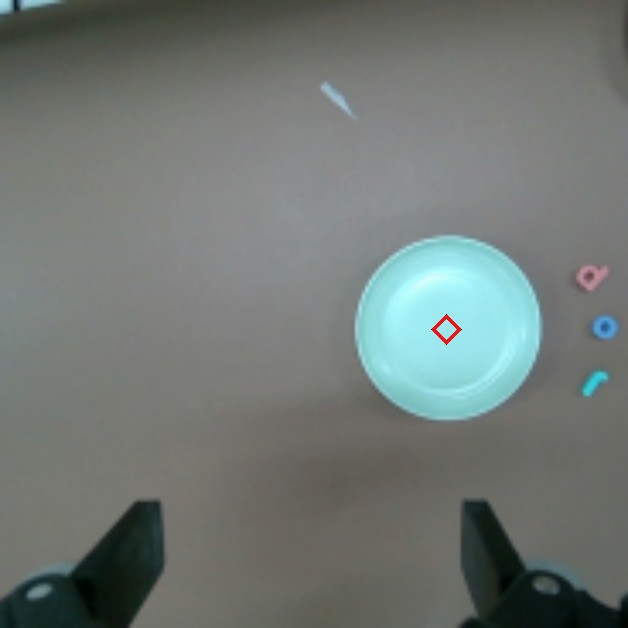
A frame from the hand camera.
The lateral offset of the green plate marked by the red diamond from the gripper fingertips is 4.8 inches to the right.
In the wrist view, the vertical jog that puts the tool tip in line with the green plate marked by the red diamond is 0.7 inches up.
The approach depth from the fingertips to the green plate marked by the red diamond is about 15.8 inches.
